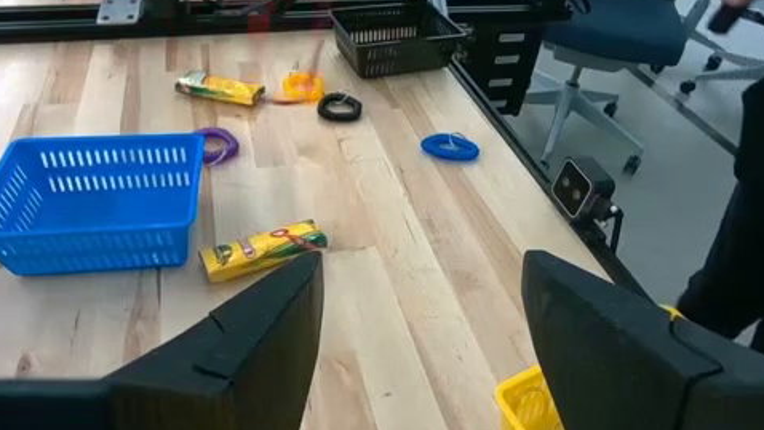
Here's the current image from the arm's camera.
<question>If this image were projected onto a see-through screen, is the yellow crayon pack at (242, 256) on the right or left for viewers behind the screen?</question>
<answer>right</answer>
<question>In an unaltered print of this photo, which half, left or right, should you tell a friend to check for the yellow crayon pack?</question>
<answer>left</answer>
